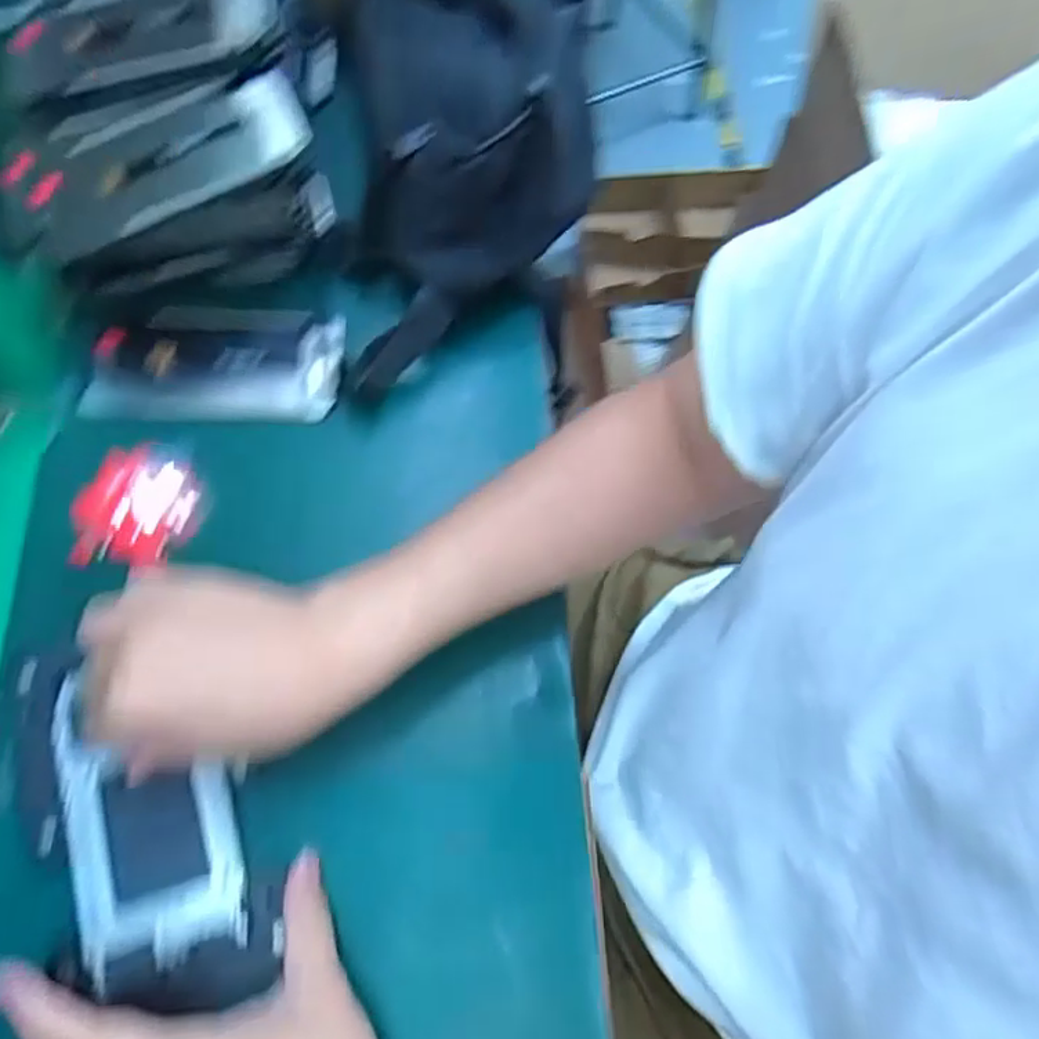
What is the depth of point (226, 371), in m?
0.487
